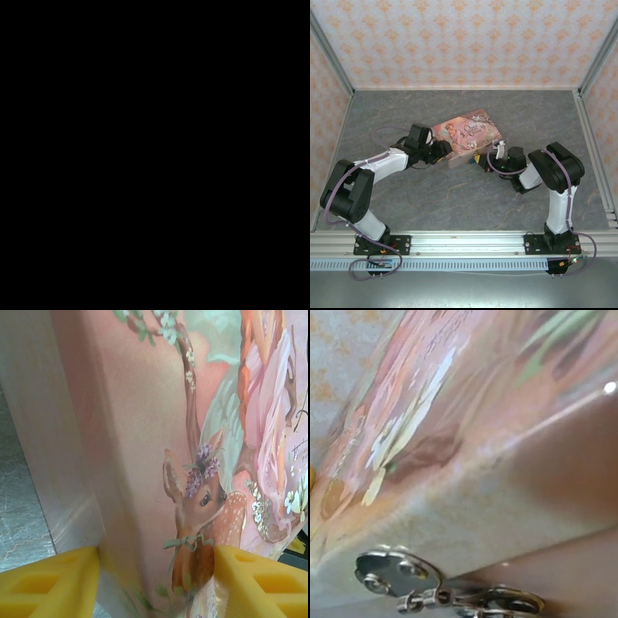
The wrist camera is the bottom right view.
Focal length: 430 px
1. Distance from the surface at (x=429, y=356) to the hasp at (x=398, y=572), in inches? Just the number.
1.9
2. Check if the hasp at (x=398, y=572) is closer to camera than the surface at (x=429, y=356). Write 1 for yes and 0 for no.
1
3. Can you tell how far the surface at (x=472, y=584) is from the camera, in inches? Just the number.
3.3
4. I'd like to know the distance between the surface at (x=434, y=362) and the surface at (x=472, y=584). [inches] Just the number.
1.8
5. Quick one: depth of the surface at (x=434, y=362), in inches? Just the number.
3.6
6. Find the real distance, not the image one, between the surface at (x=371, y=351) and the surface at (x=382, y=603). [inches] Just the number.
25.6
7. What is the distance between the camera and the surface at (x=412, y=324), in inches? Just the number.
5.8
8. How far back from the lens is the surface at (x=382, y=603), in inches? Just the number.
4.4
